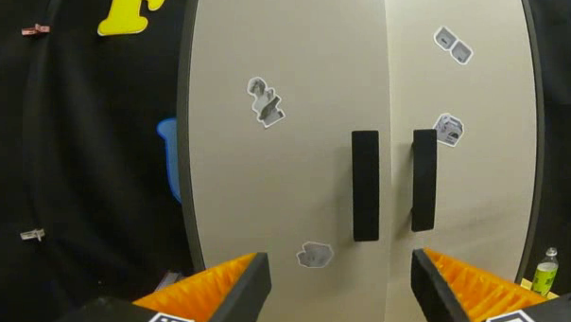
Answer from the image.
depth of the spot at (510, 316) = 2.5 in
distant one of the spot at (112, 136), the spot at (278, 182) = the spot at (112, 136)
dist the spot at (500, 259) to the spot at (112, 136) = 39.4 in
3D distance between the spot at (241, 187) and the spot at (155, 8) = 30.3 in
straight-line distance the spot at (187, 99) to the spot at (510, 316) = 15.3 in
the spot at (155, 8) depth beyond the spot at (500, 259) = 15.0 in
